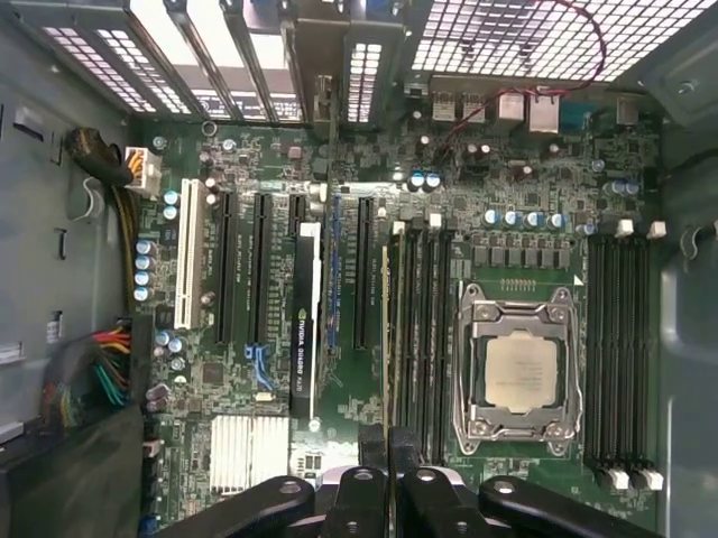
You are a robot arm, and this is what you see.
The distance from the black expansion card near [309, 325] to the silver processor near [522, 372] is 141 mm.
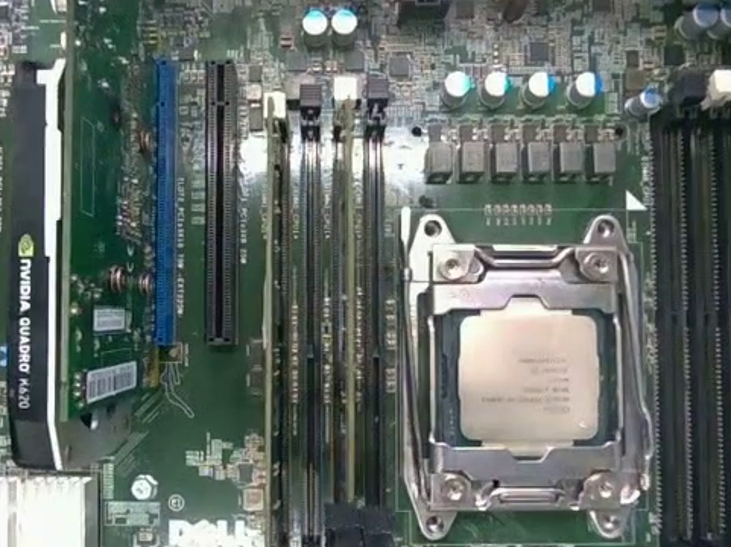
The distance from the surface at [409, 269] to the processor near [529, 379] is 50 mm.
